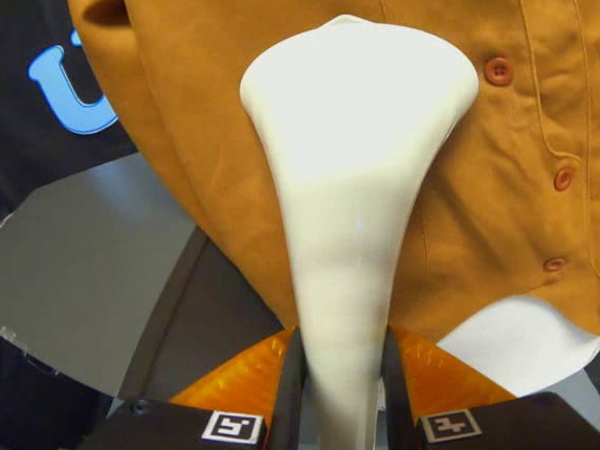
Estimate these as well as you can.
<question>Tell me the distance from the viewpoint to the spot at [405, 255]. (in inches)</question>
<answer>8.5</answer>
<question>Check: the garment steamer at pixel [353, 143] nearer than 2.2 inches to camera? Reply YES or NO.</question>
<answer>NO</answer>
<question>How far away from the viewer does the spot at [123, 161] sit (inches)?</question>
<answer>15.9</answer>
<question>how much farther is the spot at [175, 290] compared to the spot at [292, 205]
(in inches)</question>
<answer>2.7</answer>
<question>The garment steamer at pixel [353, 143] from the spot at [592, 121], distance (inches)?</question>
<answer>5.8</answer>
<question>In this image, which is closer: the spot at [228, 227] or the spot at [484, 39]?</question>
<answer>spot at [484, 39]</answer>
